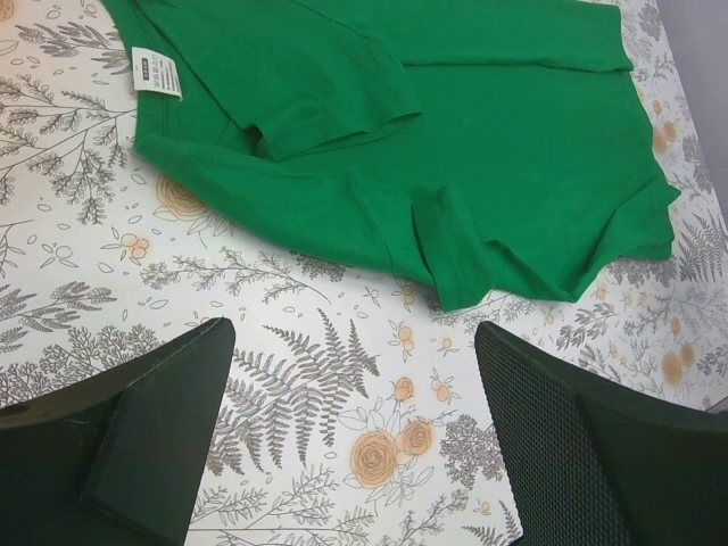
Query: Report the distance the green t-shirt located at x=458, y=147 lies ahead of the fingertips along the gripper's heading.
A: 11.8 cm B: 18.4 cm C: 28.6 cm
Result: C
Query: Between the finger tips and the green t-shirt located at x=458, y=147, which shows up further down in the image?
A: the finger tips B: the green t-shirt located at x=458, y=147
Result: A
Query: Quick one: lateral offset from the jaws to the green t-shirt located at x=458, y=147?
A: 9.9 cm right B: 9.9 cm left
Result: A
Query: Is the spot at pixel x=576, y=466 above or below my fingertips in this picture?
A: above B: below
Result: B
